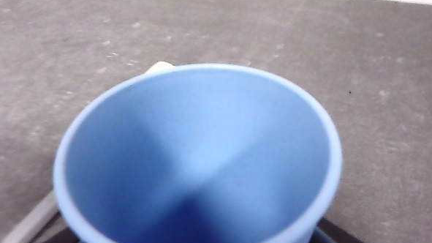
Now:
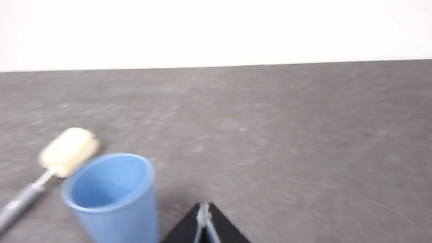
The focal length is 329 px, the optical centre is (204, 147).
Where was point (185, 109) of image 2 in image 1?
[295, 51]
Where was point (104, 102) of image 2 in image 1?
[186, 26]
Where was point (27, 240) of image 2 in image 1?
hidden
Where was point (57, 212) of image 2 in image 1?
hidden
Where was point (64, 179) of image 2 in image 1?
hidden
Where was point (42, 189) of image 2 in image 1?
hidden
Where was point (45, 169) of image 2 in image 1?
hidden
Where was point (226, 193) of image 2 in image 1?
[376, 190]
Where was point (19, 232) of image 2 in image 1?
hidden
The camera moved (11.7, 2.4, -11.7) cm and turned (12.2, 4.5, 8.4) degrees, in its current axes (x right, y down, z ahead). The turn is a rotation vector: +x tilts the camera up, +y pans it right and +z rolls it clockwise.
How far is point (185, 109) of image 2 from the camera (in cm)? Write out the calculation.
Match in image 1: (295, 51)
Lens distortion: small
With the camera's turn undone = (295, 51) rotated by (-12.2, -4.5, -8.4) degrees = (256, 115)
Shift in x = 256 - 185 = 71 px
Pixels from centre = 256 - 204 = 52 px
Depth = (focal length * move right - pixels from centre * move ahead) / shift = (329 * 11.7 - 52 * (-11.7)) / 71 = (3849.3 - (-608.4)) / 71 = 4457.7 / 71 = 62.8 cm
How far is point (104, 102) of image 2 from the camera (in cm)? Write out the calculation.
Match in image 1: (186, 26)
Lens distortion: small
With the camera's turn undone = (186, 26) rotated by (-12.2, -4.5, -8.4) degrees = (150, 105)
Shift in x = 150 - 104 = 46 px
Pixels from centre = 150 - 204 = -54 px
Depth = (focal length * move right - pixels from centre * move ahead) / shift = (329 * 11.7 - (-54) * (-11.7)) / 46 = (3849.3 - 631.8) / 46 = 3217.5 / 46 = 69.9 cm
